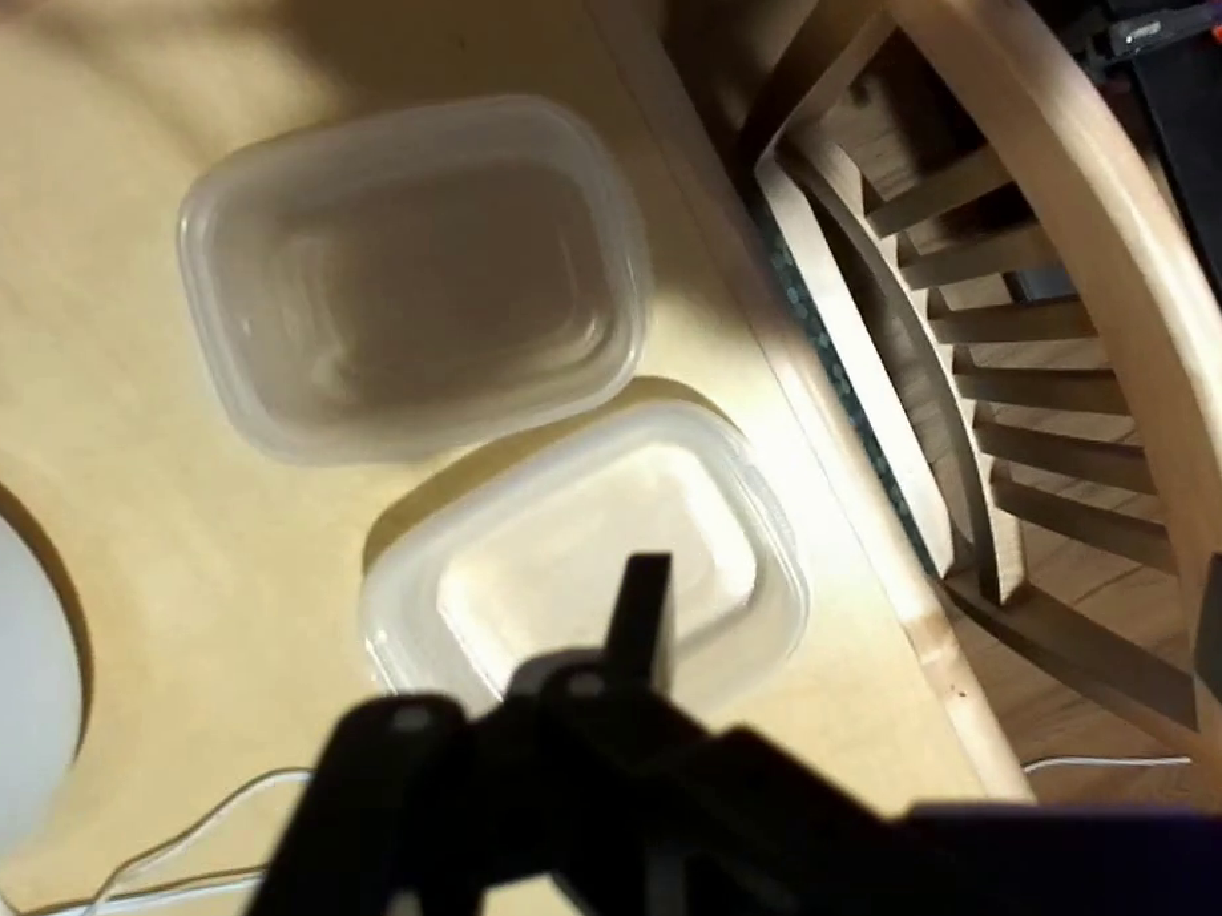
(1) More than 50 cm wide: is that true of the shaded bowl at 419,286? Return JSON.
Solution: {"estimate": false}
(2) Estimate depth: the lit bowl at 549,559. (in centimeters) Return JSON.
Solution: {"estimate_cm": 55.1}
